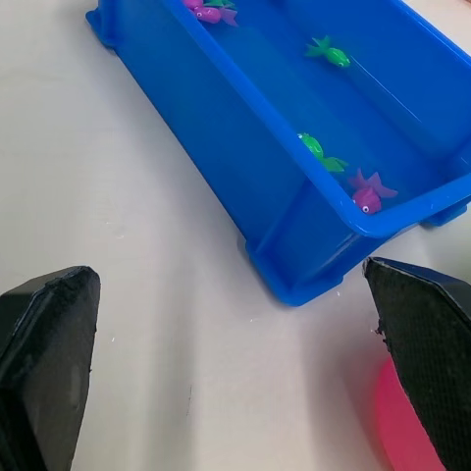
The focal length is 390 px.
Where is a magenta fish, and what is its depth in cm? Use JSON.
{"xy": [371, 190], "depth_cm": 27.4}
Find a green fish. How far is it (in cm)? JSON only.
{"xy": [336, 56], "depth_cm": 34.4}
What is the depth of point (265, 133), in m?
0.19
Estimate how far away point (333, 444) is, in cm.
19.2
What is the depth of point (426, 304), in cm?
7.4
